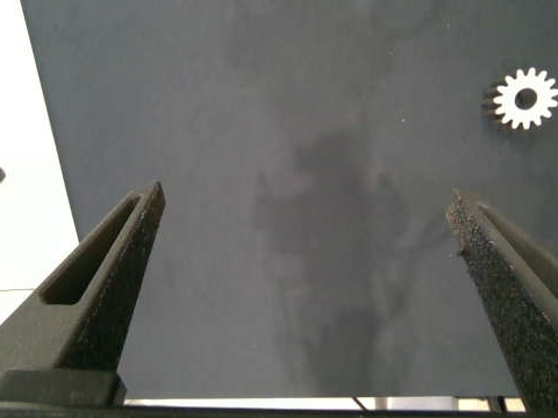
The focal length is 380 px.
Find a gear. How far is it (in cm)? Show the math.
Location: (528, 81)
Edges: (497, 108), (554, 89)
Span in pixels = √((554 − 497)² + (108 − 89)²) = 60 px
True span ≈ 4.0 cm
Depth = focal length × true span ÷ span in pixels = 380 × 4.0 ÷ 60 = 25.3 cm
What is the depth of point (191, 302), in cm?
37.3
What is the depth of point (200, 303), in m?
0.372
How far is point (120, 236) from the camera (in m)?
0.096
